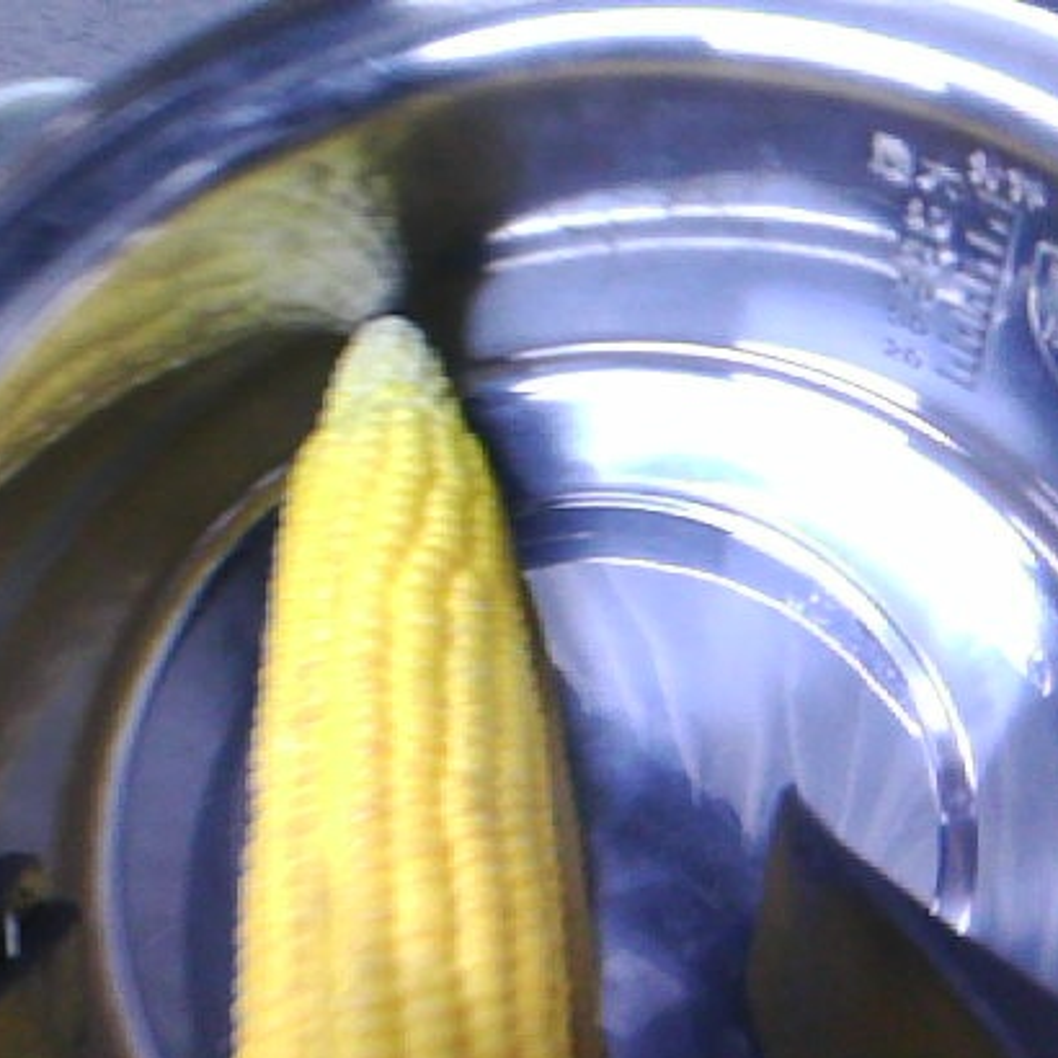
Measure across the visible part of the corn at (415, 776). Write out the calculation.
Physical size: about 5.3 cm
Edges: (249, 776), (566, 776)
Size in pixels = 566 - 249 = 317 px
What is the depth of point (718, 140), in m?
0.209
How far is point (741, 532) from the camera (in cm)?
25.5
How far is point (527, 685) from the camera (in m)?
0.211
